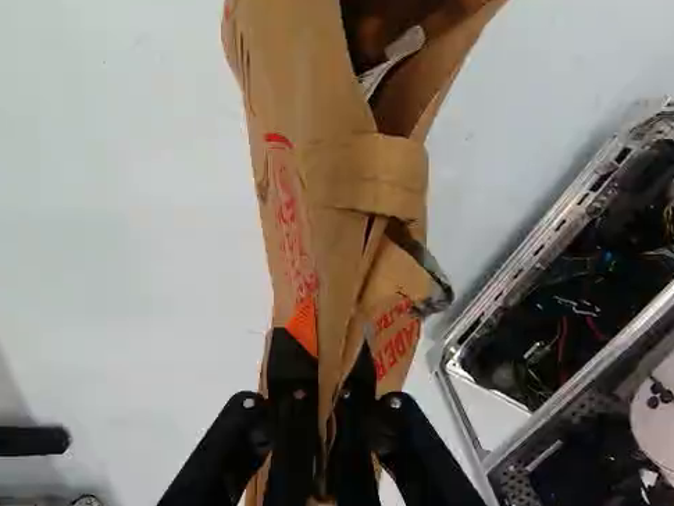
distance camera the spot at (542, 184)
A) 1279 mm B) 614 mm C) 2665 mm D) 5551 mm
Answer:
B
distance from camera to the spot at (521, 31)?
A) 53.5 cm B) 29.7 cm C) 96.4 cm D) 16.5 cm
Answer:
A
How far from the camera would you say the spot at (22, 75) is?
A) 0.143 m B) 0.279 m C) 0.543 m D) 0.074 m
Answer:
C
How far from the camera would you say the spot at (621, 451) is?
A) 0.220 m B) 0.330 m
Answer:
B
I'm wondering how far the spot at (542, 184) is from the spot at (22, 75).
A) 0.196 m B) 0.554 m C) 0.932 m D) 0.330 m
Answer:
C
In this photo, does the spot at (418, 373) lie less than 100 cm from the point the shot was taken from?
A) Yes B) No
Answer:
A
